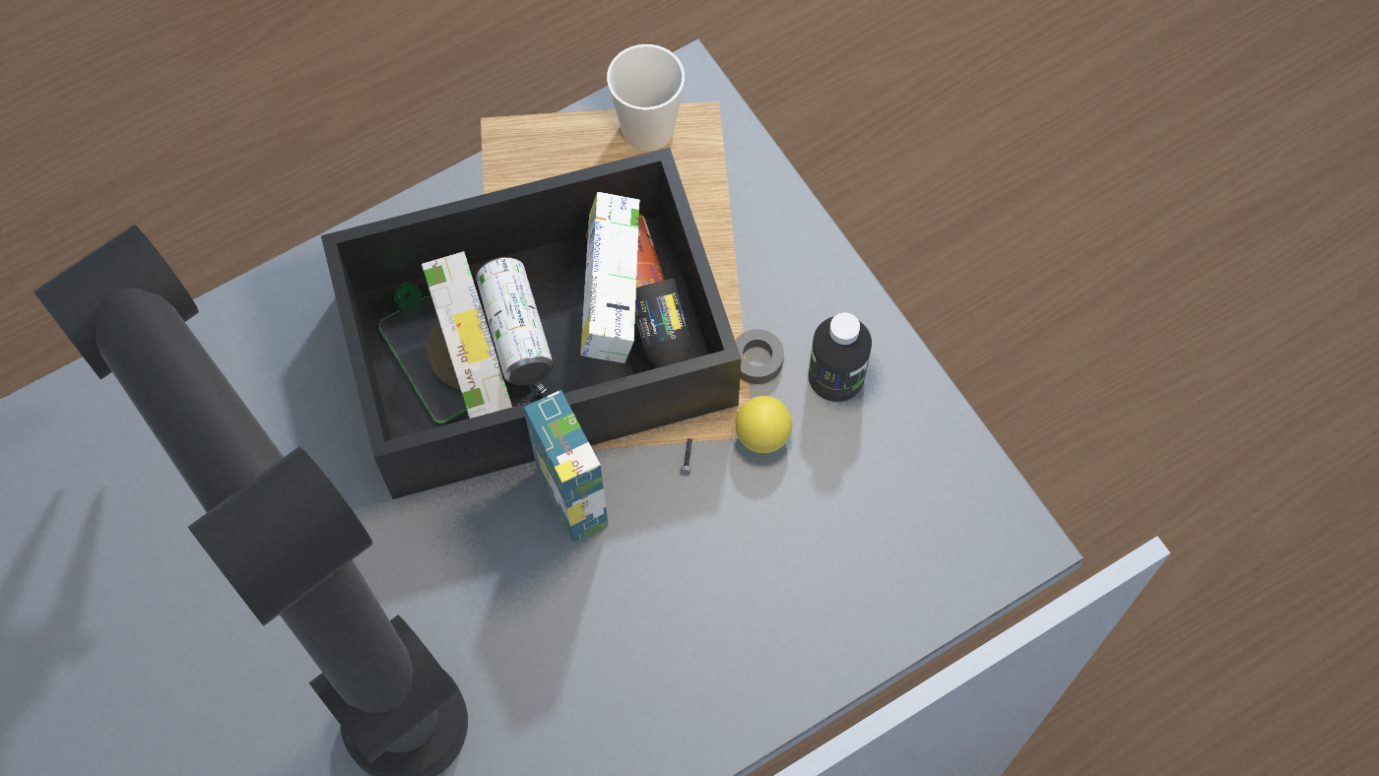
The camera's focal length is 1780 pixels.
Please report the distance between the lens and the box at (466,335). Answer: approx. 1.85 m
Find out if the can at (514,321) is farther than 4 m from the camera Answer: no
Is the bolt at (535,393) out past 4 m from the camera? Answer: no
Depth of pixel (390,184) from the viewer? Answer: approx. 3.08 m
